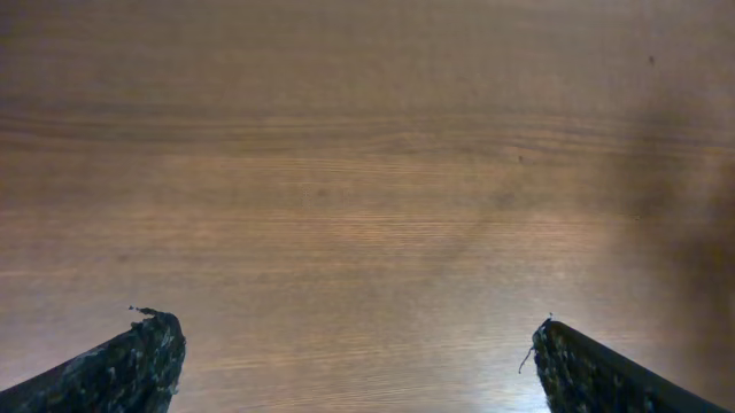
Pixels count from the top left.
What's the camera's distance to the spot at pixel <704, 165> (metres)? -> 0.375
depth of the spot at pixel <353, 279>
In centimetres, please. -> 30.2
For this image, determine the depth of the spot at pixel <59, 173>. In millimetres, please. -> 289
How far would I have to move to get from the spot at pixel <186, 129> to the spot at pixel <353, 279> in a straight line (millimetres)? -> 187
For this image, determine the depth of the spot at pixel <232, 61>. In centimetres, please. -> 33.0
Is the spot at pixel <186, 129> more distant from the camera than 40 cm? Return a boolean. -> false
